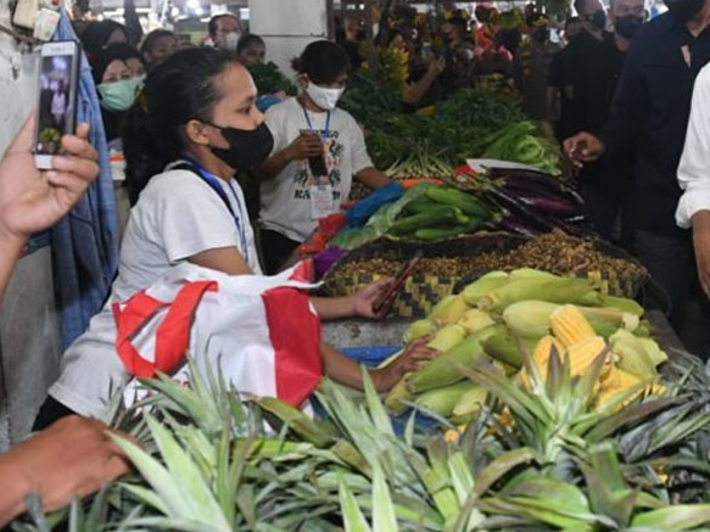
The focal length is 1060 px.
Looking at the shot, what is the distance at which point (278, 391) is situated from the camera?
2496 millimetres

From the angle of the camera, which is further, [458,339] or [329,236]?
[329,236]

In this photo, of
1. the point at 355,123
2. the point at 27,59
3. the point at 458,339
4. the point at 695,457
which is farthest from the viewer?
the point at 355,123

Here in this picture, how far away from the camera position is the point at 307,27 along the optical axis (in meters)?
8.42

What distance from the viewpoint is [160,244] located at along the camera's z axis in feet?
9.54

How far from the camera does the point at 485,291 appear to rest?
2978 millimetres

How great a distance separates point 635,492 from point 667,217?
287cm

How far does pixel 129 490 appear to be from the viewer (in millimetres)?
1454

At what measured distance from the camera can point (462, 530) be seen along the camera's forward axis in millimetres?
1327

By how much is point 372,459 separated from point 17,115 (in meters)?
2.25

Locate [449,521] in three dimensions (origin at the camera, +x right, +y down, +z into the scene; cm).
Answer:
(13, 34, 143)

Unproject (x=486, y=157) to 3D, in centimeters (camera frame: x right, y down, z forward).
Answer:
(75, -61, 593)

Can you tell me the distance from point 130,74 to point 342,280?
4623mm

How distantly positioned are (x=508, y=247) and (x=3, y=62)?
69.7 inches

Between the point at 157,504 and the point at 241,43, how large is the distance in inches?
275

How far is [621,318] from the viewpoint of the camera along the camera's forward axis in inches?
107

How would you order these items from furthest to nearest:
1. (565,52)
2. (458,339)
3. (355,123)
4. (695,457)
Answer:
(565,52) > (355,123) > (458,339) > (695,457)

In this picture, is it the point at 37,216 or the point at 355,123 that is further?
the point at 355,123

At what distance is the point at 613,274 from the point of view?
329cm

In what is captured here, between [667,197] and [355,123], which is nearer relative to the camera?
[667,197]

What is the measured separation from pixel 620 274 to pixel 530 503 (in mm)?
2009

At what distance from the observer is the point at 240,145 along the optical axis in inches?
120

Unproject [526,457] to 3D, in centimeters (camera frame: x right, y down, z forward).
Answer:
(24, 27, 148)
